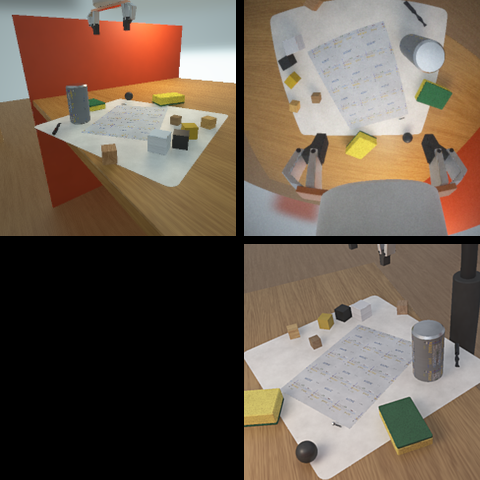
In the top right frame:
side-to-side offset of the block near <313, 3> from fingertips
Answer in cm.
Left by 12.9 centimetres
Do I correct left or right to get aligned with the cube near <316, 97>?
Left
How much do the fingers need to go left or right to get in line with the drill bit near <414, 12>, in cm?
Right by 10.1 centimetres
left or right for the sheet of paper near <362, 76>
Left
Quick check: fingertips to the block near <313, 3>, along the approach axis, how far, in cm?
Approximately 22.9 centimetres
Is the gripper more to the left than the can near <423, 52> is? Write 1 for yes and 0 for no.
1
